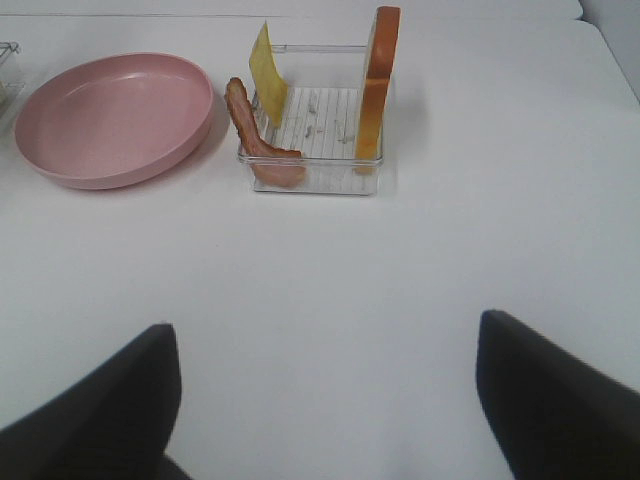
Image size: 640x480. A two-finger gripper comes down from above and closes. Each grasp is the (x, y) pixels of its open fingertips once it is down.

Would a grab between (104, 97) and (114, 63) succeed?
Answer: Yes

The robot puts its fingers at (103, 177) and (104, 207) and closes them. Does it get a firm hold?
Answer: Yes

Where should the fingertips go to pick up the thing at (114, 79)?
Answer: [[167, 125], [229, 128]]

